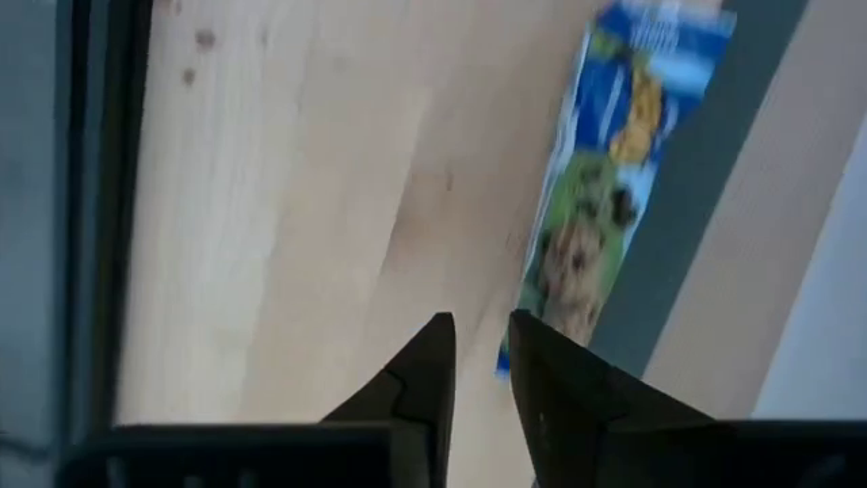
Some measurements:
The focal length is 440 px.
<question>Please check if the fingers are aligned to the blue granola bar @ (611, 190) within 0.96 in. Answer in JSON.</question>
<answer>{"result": false}</answer>
